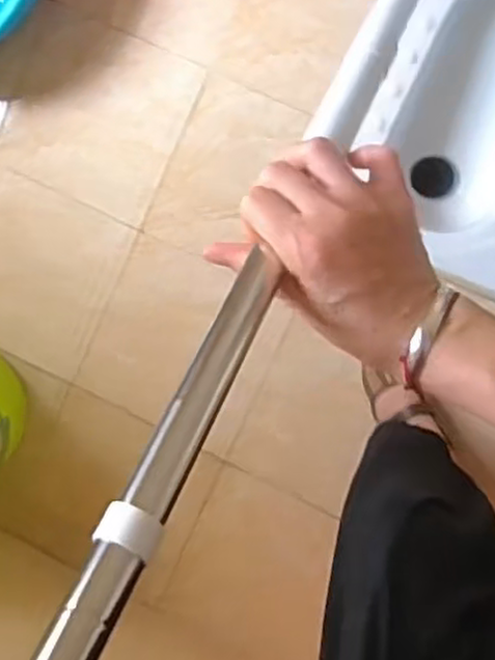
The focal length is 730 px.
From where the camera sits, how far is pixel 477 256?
1.166 meters

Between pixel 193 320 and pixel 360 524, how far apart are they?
1.806 ft

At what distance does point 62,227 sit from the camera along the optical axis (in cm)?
125.9

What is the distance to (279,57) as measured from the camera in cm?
114.2

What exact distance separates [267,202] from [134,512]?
16.5cm

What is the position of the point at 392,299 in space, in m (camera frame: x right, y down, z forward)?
(0.073, -0.017, 0.366)

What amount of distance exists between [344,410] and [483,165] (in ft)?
1.577

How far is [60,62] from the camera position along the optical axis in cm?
126.5

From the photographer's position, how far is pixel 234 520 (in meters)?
1.271

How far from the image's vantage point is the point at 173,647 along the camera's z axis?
1.200 meters

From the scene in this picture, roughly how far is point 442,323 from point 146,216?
92.9 centimetres

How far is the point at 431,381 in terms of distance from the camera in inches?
14.62

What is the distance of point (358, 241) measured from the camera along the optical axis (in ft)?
1.180

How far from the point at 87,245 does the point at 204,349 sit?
3.137 feet

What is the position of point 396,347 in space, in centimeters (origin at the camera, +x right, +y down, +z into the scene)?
(7.6, 0.7, 37.5)

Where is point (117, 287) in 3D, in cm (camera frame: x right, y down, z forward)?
(-22.5, -7.9, 127.2)

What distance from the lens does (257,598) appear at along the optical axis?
49.65 inches
